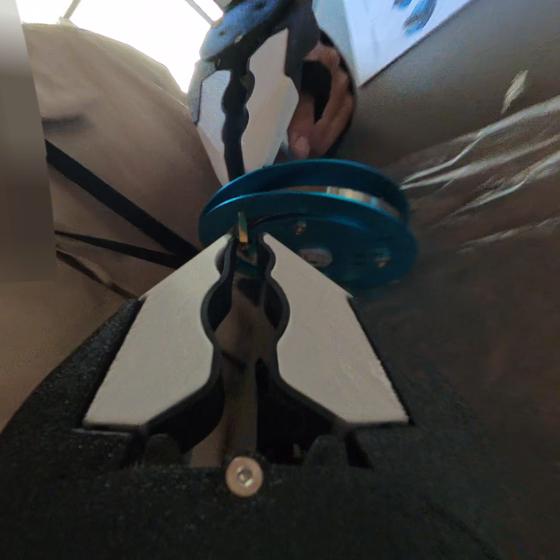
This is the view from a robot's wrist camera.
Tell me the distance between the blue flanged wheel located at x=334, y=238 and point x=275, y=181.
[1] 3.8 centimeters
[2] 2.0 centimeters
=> 1
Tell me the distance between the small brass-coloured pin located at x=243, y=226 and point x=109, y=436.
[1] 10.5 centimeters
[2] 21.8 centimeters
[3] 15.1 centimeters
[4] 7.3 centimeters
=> 1
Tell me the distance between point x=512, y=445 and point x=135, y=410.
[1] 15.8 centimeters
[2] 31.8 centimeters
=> 1
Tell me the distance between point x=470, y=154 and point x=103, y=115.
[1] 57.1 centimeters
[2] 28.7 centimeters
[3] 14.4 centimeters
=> 2
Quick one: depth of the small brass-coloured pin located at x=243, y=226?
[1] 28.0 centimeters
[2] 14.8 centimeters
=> 2
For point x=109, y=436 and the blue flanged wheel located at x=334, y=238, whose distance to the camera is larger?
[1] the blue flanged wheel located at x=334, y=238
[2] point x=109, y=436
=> 1
